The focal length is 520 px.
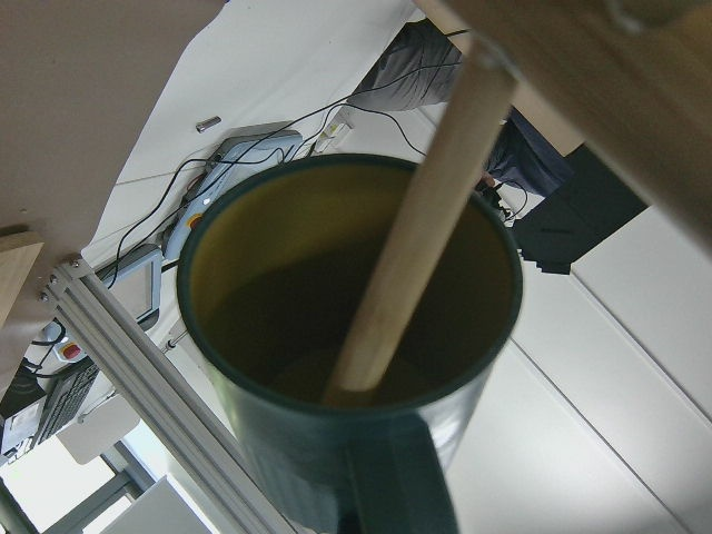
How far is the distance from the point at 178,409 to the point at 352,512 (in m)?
0.452

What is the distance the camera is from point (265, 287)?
15.8 centimetres

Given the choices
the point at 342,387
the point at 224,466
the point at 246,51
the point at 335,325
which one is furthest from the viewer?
the point at 246,51

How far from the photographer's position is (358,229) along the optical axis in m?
0.158

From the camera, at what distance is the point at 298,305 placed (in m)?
0.171

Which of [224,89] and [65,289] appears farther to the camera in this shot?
[224,89]

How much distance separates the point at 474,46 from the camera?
101 millimetres

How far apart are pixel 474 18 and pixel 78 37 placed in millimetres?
324

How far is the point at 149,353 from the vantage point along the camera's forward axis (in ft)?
1.758

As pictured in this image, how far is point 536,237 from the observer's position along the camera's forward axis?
95.2 cm

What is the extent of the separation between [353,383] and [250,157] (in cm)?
82.1

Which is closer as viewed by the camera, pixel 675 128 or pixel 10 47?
pixel 675 128

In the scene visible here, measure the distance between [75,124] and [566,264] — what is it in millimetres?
816

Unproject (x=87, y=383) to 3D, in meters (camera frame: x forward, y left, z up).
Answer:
(1.289, 0.671, -0.282)

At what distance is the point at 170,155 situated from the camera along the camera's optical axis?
752mm

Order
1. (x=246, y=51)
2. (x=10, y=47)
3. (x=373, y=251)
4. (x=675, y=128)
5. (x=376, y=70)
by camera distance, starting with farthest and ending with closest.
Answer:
(x=376, y=70)
(x=246, y=51)
(x=10, y=47)
(x=373, y=251)
(x=675, y=128)

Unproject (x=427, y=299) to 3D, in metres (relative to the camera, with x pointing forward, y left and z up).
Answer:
(0.166, -0.023, -0.010)

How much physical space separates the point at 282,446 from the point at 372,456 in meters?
0.023

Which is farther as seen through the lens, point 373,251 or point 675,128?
point 373,251

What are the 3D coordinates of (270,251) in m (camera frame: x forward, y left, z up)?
(0.152, 0.025, 0.005)

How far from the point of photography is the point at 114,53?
1.198 ft

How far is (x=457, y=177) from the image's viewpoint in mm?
107

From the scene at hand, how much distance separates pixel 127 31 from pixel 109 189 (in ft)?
0.603
